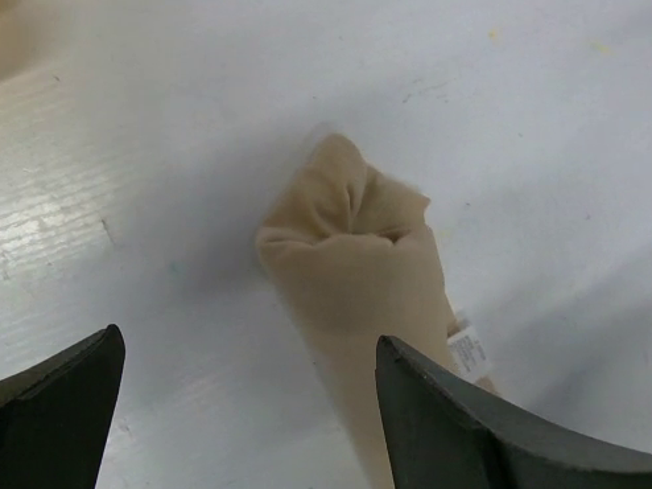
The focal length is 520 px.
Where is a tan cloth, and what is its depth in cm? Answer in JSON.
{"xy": [345, 243], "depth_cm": 23.5}
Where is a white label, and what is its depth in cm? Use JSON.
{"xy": [474, 365], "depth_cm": 29.3}
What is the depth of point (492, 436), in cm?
7.8
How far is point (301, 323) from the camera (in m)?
0.251
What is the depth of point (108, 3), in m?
0.224
